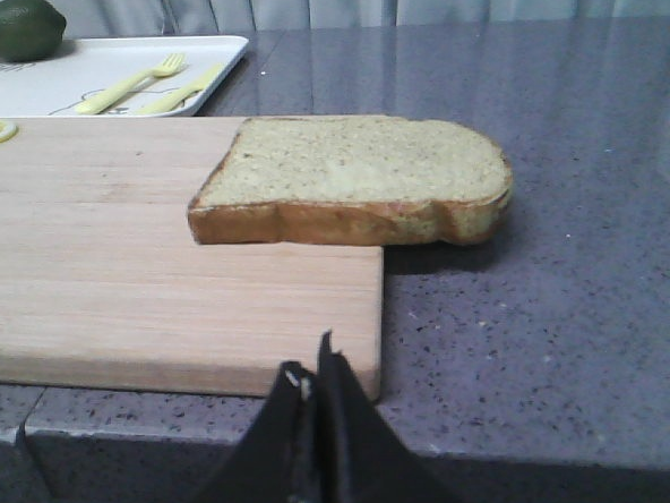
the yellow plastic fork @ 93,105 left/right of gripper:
left
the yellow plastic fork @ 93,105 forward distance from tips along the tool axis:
36.6 cm
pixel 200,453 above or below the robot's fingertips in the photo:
below
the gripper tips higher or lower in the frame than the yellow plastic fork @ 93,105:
lower
